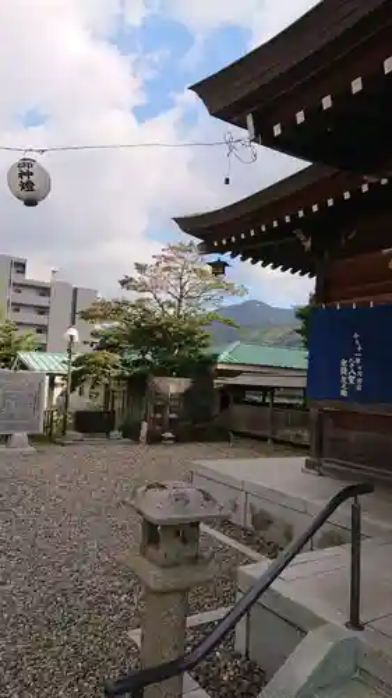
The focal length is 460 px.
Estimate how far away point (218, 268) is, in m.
6.64
